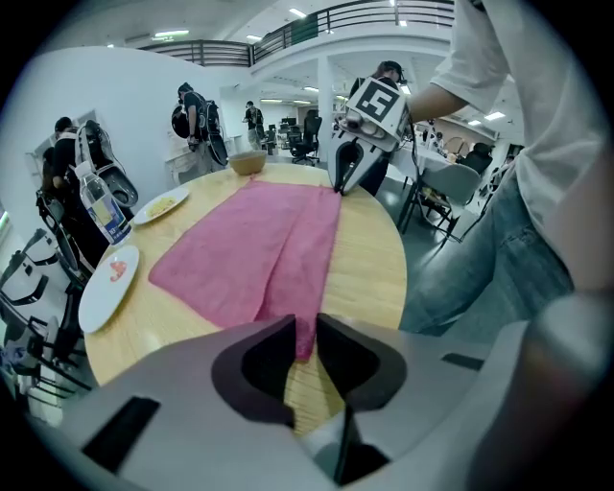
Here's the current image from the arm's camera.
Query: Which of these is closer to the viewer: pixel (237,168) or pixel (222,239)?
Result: pixel (222,239)
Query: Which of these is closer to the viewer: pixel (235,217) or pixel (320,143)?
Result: pixel (235,217)
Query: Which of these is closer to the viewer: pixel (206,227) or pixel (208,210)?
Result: pixel (206,227)
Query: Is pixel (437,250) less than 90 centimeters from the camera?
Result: no
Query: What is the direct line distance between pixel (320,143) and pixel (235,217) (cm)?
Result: ~343.5 centimeters
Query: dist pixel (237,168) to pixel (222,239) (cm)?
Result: ~26.2 centimeters
